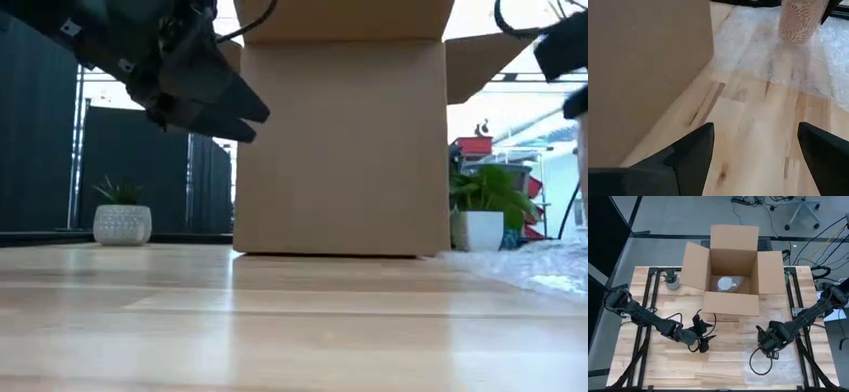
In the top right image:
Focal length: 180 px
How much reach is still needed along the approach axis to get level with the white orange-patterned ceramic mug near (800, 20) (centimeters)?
Approx. 26.0 cm.
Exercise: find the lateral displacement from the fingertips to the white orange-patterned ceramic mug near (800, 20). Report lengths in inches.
3.8 in right to line up with the white orange-patterned ceramic mug near (800, 20).
